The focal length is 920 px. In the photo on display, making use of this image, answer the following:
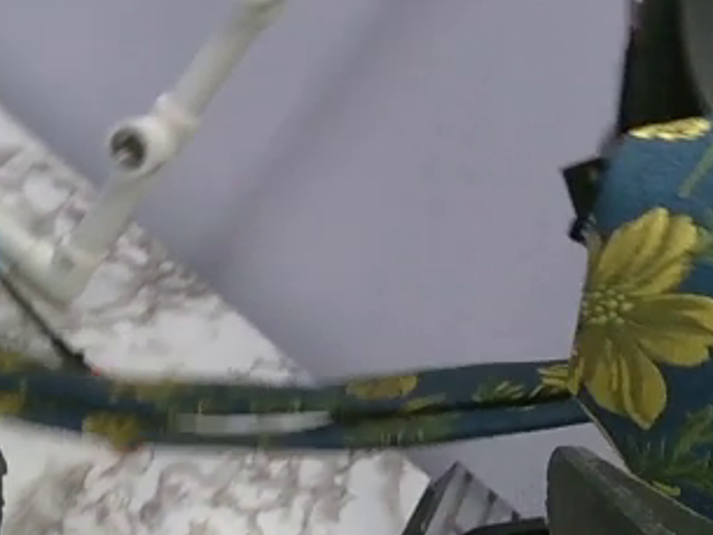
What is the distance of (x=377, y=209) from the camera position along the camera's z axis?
0.848 meters

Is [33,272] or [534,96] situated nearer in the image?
[33,272]

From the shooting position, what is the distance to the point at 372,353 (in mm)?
876

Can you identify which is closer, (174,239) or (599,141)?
(599,141)

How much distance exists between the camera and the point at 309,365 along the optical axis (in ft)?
2.936

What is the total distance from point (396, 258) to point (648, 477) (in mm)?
681

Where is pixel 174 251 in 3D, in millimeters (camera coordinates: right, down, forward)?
(-182, -15, 910)

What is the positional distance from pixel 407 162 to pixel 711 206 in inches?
25.88

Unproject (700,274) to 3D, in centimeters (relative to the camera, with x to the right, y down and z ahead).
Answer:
(6.4, 0.2, 17.5)

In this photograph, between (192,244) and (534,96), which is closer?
(534,96)

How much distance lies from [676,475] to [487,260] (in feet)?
2.177

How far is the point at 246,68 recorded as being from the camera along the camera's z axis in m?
0.855

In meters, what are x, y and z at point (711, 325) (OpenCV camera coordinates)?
(0.065, 0.011, 0.171)

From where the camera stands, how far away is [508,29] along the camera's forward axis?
2.573ft

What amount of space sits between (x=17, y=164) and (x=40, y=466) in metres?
0.372

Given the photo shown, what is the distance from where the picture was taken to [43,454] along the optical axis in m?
0.569

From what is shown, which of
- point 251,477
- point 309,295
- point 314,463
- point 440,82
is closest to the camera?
point 251,477

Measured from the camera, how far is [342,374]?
88.7 cm

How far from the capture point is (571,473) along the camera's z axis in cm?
13.6

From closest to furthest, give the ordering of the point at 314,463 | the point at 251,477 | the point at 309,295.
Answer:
the point at 251,477 → the point at 314,463 → the point at 309,295

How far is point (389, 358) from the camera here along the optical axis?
87.3cm

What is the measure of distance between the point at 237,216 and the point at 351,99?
15.8 cm

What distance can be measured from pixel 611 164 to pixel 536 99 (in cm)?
61.3
